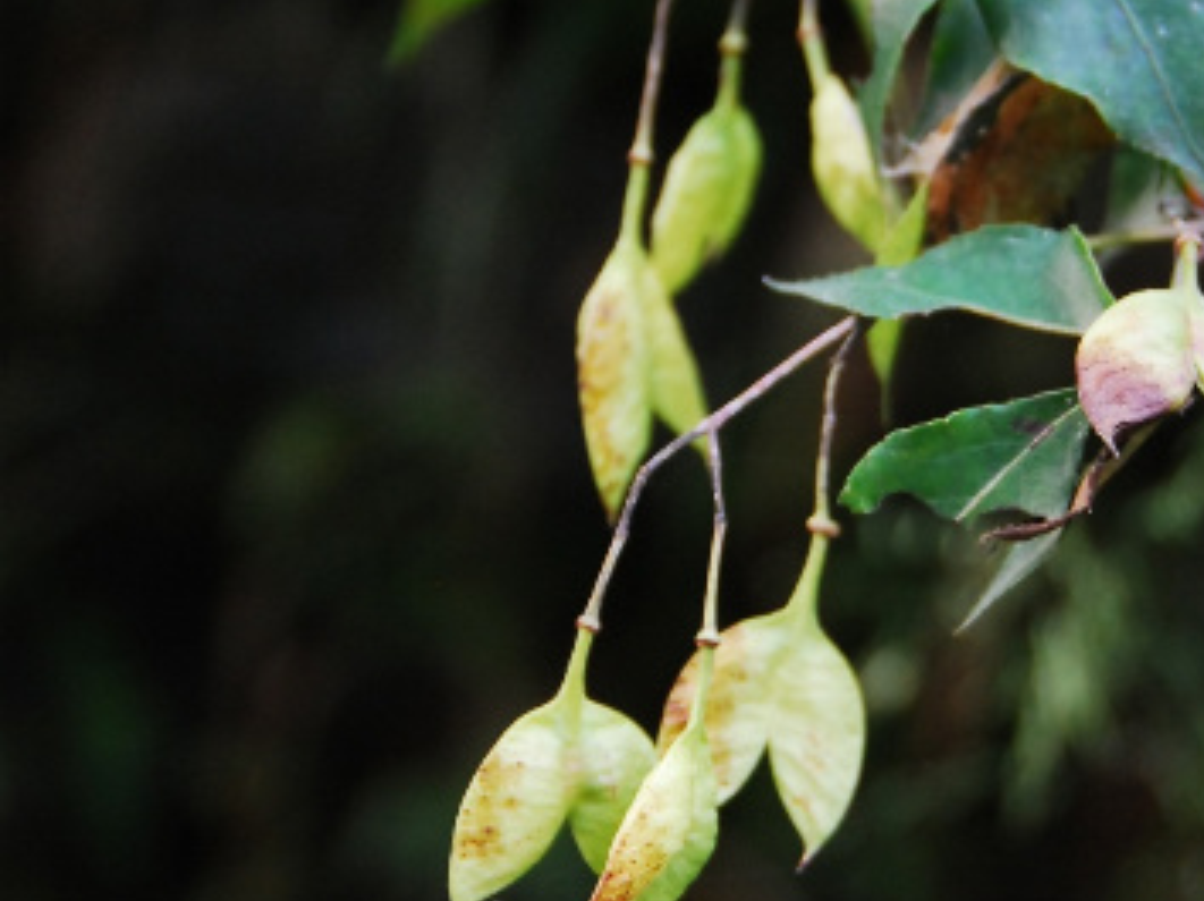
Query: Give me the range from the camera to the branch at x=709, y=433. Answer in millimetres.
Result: 167 millimetres.
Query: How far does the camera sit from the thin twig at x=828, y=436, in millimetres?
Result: 169 millimetres.
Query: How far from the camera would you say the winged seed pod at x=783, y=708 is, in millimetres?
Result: 169 millimetres.
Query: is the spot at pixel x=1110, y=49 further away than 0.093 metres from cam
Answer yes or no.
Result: Yes.
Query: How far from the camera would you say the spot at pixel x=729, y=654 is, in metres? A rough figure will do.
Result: 0.17 metres.
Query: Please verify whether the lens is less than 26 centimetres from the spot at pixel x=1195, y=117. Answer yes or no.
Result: Yes.
